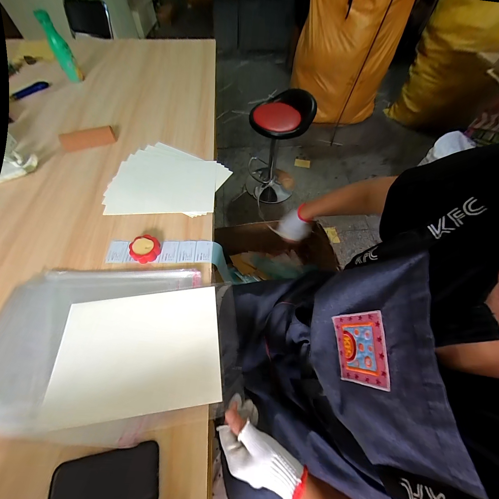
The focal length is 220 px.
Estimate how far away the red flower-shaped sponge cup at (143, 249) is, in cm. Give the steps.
Edge pixels: (128, 249), (161, 249)
Physical span ≈ 7.6 cm
Span in the image = 161 - 128 = 33 px
Distance = focal length × physical span / span in the image = 220 × 7.6 / 33 = 50.7 cm
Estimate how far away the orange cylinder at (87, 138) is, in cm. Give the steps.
Edge pixels: (60, 143), (114, 134)
Physical span ≈ 17.6 cm
Span in the image = √((114 - 60)² + (143 - 134)²) = 55 px
Distance = focal length × physical span / span in the image = 220 × 17.6 / 55 = 70.4 cm
